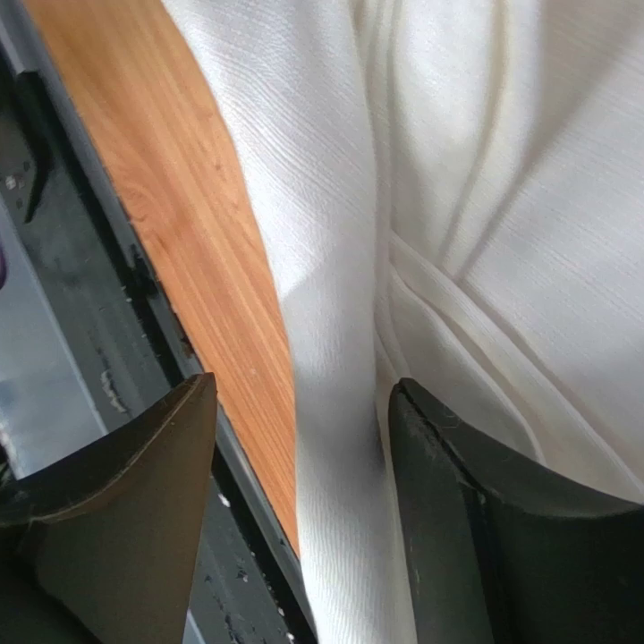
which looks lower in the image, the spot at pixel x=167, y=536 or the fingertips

the spot at pixel x=167, y=536

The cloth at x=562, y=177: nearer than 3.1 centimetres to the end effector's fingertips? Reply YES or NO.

NO

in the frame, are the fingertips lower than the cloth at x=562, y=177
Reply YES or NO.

YES

